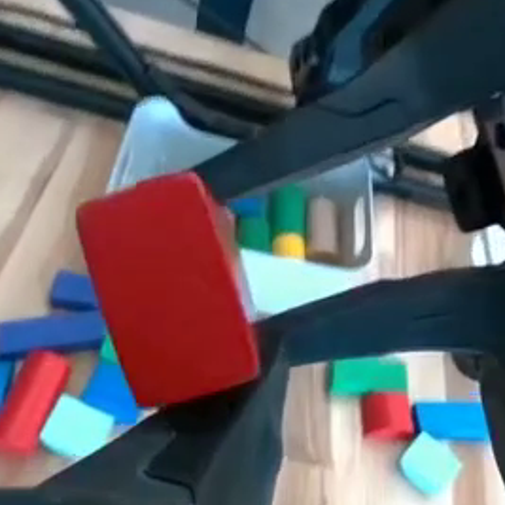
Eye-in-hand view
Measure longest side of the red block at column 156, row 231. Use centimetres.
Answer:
2.5 cm.
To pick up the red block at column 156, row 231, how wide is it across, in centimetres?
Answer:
1.5 cm.
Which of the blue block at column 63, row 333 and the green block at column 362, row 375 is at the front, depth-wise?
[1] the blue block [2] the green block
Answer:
1
